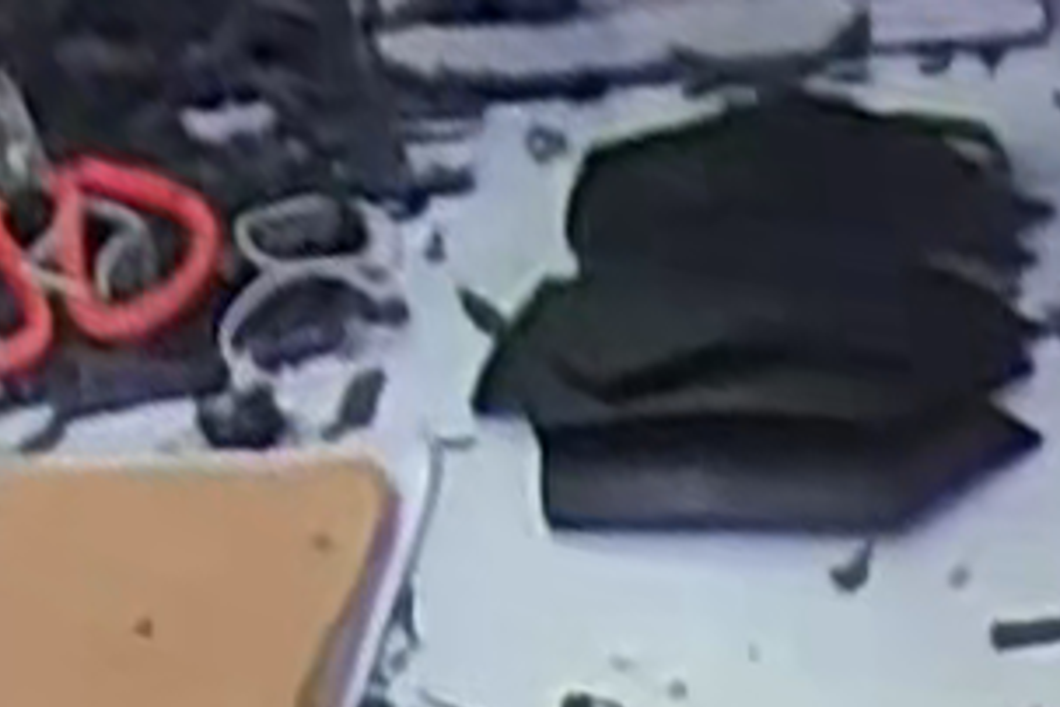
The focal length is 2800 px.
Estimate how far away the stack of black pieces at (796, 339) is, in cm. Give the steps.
Edges: (483, 367), (1031, 367)
Actual size ~ 19.2 cm
Size in the image = 1031 - 483 = 548 px
Distance = focal length * actual size / size in the image = 2800 * 19.2 / 548 = 98.1 cm
